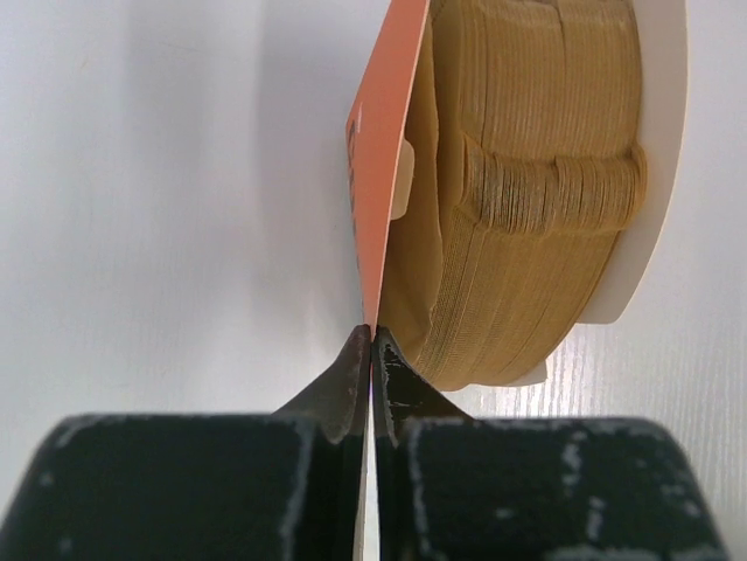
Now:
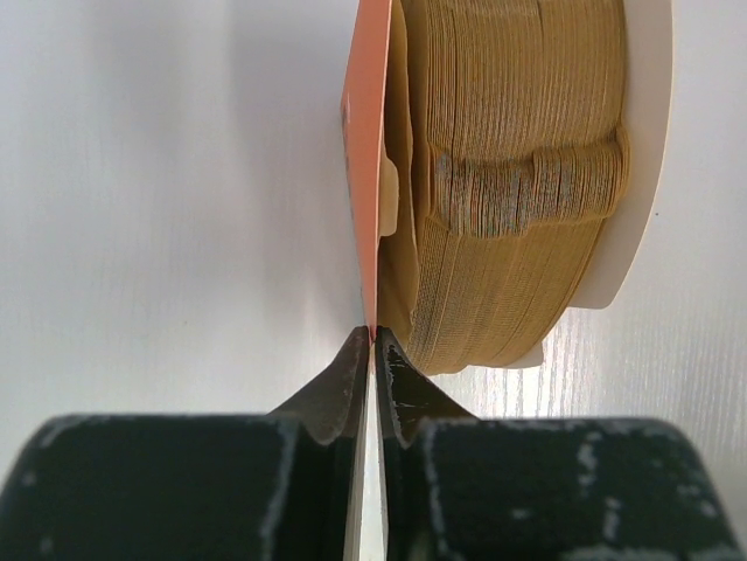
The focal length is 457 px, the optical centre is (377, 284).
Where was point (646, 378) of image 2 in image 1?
hidden
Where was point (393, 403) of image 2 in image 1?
on the gripper
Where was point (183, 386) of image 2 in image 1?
hidden
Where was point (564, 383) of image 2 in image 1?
hidden
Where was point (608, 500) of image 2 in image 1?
on the gripper
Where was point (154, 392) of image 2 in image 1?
hidden
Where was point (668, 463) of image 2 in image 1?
on the gripper
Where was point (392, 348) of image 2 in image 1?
on the gripper
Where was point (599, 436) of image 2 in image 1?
on the gripper
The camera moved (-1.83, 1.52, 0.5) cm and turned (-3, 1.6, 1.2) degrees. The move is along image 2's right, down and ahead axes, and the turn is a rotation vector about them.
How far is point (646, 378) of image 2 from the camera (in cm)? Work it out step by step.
Match in image 1: hidden, so can't triangulate
Depth ≈ 22.7 cm
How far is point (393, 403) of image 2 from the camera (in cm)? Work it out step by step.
Match in image 1: it moves with the camera, so can't triangulate
Depth ≈ 8.6 cm
